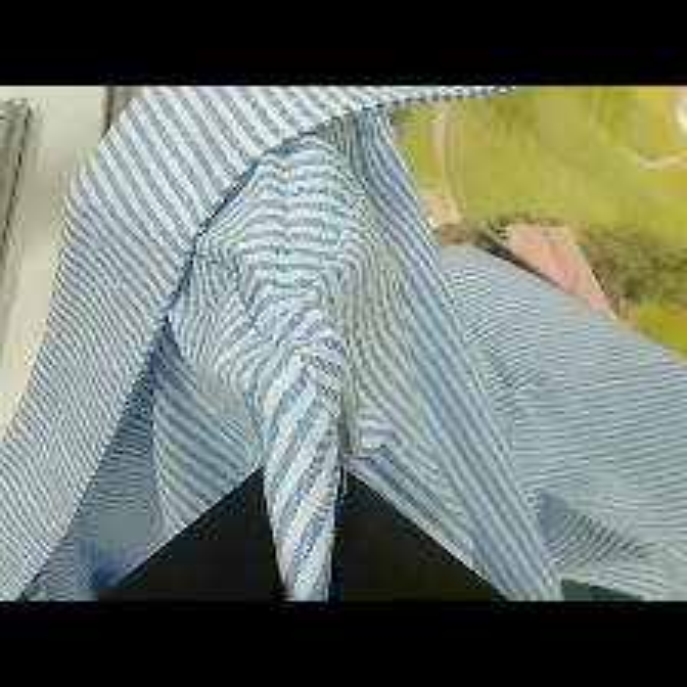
Relative to the camera, pixel (72, 121) sits at a depth of 70.5 centimeters.
Pixel (19, 253) lies at roughly 59.6 centimeters from the camera.
From pixel (19, 253) to pixel (72, 121) it is 18.8 centimeters.
From the look of it, pixel (56, 105) is 72.7 centimeters from the camera.
From where the picture was taken, pixel (44, 182) is about 65.1 centimeters away.
